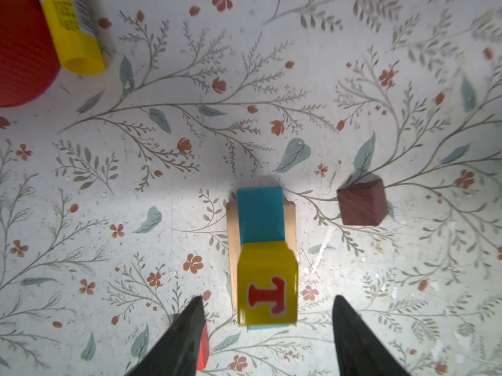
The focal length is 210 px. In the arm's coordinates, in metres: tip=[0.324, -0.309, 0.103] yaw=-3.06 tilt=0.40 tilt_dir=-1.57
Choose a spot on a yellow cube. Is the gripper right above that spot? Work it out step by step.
Yellow cube: at (269, 290)
Where the gripper would land: (265, 302)
Offset right in the picture ≈ 0.001 m
Offset up in the picture ≈ 0.006 m
Picture right, in the arm's axes = (cos(yaw), sin(yaw)) = (cos(-3.06), sin(-3.06)) = (-0.997, -0.082)
Picture up, in the arm's axes = (-sin(yaw), cos(yaw)) = (0.082, -0.997)
Move = offset right · picture right + offset up · picture up = 0.001 · (-0.997, -0.082) + 0.006 · (0.082, -0.997) = (-0.001, -0.006) m
Target = tip + move = (0.324, -0.309) + (-0.001, -0.006) = (0.323, -0.315) m
Length of the move = √((-0.001)² + (-0.006)²) = 0.006 m
Lined up (within 0.02 m)? 0.006 < 0.02, so yes
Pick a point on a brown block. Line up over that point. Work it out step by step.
Brown block: at (360, 203)
Where the gripper would land: (265, 302)
Offset right in the picture ≈ 0.078 m
Offset up in the picture ≈ 0.035 m
Picture right, in the arm's axes = (cos(yaw), sin(yaw)) = (cos(-3.06), sin(-3.06)) = (-0.997, -0.082)
Picture up, in the arm's axes = (-sin(yaw), cos(yaw)) = (0.082, -0.997)
Move = offset right · picture right + offset up · picture up = 0.078 · (-0.997, -0.082) + 0.035 · (0.082, -0.997) = (-0.075, -0.041) m
Target = tip + move = (0.324, -0.309) + (-0.075, -0.041) = (0.249, -0.350) m
Length of the move = √((-0.075)² + (-0.041)²) = 0.085 m
Lined up before moving (within 0.02 m)? 0.085 ≥ 0.02, so no
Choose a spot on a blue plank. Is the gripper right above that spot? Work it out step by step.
Blue plank: at (261, 215)
Where the gripper would land: (265, 302)
Offset right in the picture ≈ -0.001 m
Offset up in the picture ≈ 0.032 m
Picture right, in the arm's axes = (cos(yaw), sin(yaw)) = (cos(-3.06), sin(-3.06)) = (-0.997, -0.082)
Picture up, in the arm's axes = (-sin(yaw), cos(yaw)) = (0.082, -0.997)
Move = offset right · picture right + offset up · picture up = -0.001 · (-0.997, -0.082) + 0.032 · (0.082, -0.997) = (0.004, -0.032) m
Target = tip + move = (0.324, -0.309) + (0.004, -0.032) = (0.328, -0.341) m
Length of the move = √(0.004² + (-0.032)²) = 0.032 m
Lined up (within 0.02 m)? 0.032 ≥ 0.02, so no
